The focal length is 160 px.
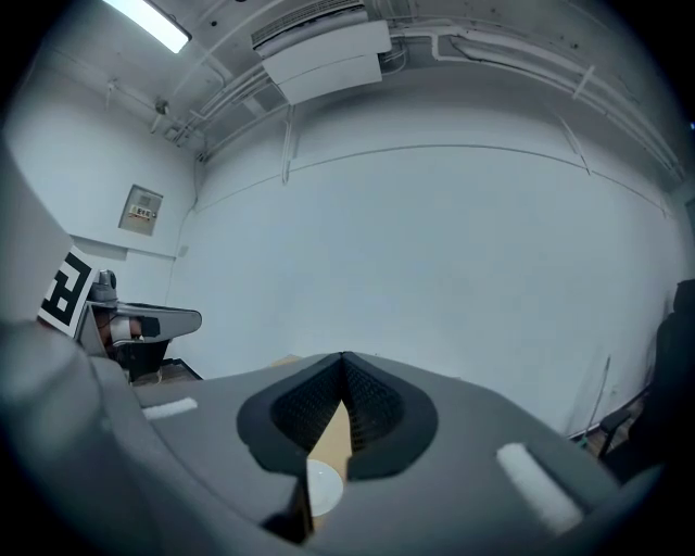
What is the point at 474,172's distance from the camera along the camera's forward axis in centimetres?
71.3

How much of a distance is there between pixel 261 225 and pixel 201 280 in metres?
0.867

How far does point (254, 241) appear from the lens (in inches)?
42.99

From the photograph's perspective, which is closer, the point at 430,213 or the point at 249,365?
the point at 430,213

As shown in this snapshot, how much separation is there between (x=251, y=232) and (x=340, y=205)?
71.2 centimetres

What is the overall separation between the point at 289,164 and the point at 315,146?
247 millimetres

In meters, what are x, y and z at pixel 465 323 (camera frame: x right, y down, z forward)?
(0.554, 0.231, 0.660)

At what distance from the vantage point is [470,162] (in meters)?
0.722

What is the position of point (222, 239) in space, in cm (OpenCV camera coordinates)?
(-109.6, -30.2, 122.3)

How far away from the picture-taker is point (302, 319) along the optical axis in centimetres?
90.3

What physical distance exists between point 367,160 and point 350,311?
92.0 centimetres

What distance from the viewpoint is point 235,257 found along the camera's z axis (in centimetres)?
113.4

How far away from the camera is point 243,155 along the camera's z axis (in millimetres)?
1331

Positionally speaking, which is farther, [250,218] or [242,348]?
[250,218]

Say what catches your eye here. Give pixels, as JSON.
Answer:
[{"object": "dish", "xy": [321, 483]}]

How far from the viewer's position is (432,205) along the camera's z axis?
770 mm

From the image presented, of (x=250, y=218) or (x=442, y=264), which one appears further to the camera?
(x=250, y=218)

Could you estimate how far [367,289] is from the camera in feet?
2.690
